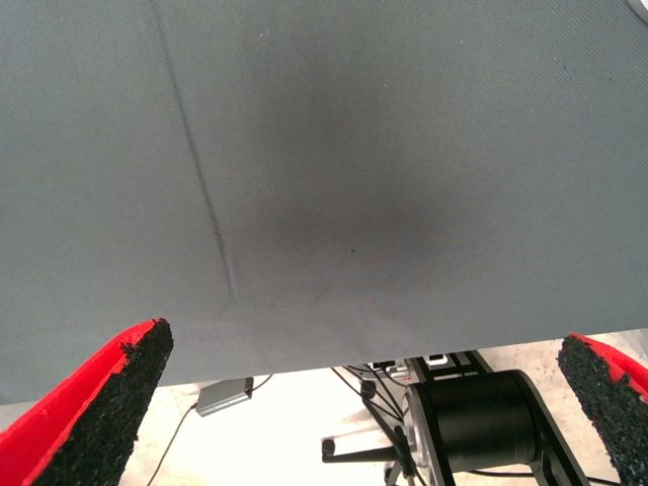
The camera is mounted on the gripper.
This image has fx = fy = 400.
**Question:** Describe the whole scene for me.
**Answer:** A flat grey surface with a faint dark line and some smudges fills most of the view, and two red and black gripper fingers reach in from the lower corners. Past the edge of the surface, a pale floor is visible with a black cylindrical object on a frame, some dark cables and a small grey box.

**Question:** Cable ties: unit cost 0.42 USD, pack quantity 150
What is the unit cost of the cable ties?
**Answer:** The unit cost of the cable ties is 0.42 USD.

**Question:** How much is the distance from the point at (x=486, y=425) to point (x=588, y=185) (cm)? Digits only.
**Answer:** 40.8

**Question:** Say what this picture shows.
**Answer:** It shows a plain grey surface seen from above between two red and black gripper fingers, with equipment and cables on the floor beyond its edge.

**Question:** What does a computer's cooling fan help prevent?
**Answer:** It helps prevent the computer's parts from overheating.

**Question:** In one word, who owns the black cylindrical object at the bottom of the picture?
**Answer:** Unknown

